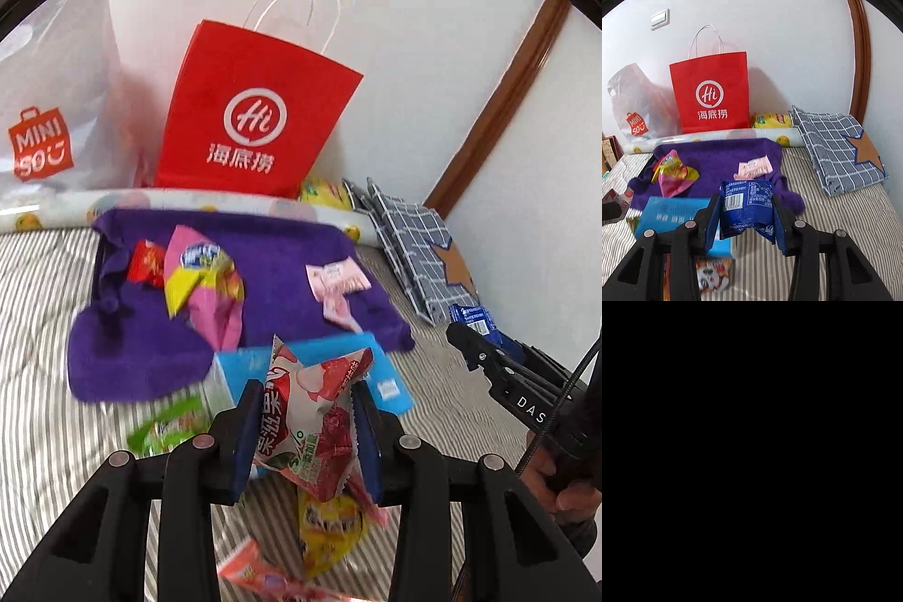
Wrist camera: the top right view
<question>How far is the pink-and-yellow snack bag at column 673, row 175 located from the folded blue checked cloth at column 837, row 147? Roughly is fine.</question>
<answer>42 cm</answer>
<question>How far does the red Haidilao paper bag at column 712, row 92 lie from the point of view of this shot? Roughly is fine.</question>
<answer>37 cm</answer>
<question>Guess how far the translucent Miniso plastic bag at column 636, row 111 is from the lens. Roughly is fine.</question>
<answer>33 cm</answer>
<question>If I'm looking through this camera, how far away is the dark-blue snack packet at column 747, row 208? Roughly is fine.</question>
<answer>9 cm</answer>
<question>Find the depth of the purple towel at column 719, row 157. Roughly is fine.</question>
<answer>37 cm</answer>
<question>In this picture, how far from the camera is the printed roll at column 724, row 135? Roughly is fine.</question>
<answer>40 cm</answer>
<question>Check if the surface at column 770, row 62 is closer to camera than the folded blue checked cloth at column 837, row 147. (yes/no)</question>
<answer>no</answer>
